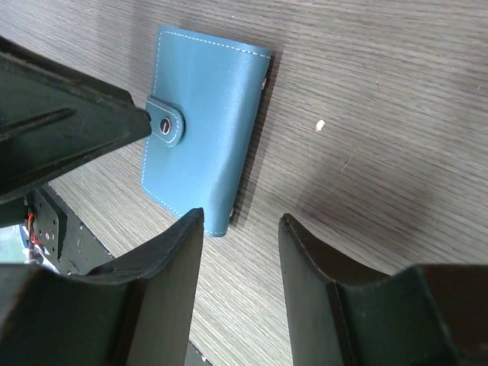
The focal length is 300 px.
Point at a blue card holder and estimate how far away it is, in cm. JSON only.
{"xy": [202, 103], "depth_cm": 15.3}
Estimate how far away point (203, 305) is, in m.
0.214
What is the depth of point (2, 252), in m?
0.527
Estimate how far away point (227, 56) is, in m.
0.140
